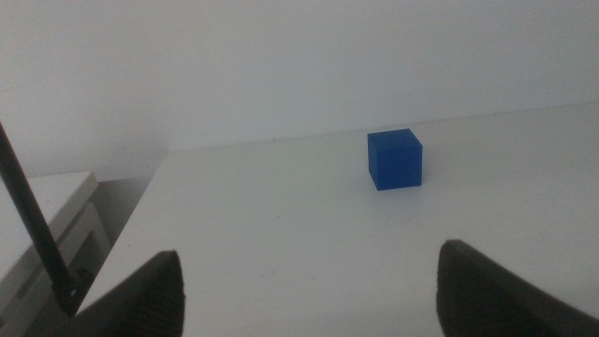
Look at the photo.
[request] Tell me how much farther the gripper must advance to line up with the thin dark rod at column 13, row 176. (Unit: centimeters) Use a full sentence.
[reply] The remaining forward travel before the fingers are even with the thin dark rod at column 13, row 176 is 29.5 cm.
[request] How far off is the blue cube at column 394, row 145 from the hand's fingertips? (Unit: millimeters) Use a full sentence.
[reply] The distance from the fingertips to the blue cube at column 394, row 145 is 370 mm.
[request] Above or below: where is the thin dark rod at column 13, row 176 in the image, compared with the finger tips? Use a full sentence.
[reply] The thin dark rod at column 13, row 176 appears above the finger tips in the image.
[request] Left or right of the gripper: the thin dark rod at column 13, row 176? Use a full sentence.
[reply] To center on the thin dark rod at column 13, row 176, the arm must translate left.
